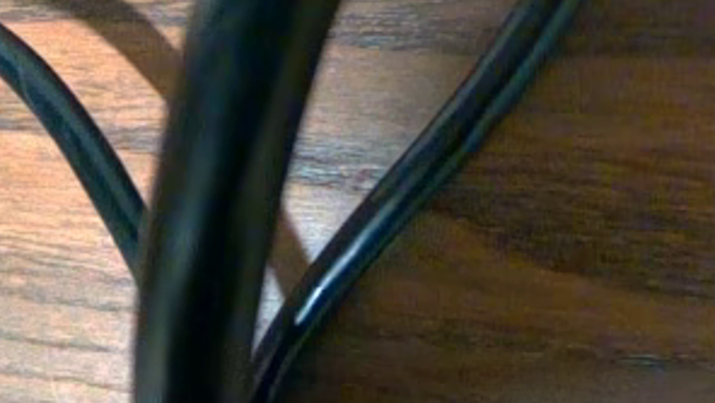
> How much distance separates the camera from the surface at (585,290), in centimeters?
7.7 cm
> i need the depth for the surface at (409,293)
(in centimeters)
8.3 cm
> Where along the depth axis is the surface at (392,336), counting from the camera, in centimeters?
8.4 cm
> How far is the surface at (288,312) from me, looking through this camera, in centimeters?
8.5 cm
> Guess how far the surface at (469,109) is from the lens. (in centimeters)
7.5 cm
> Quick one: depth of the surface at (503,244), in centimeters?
7.8 cm
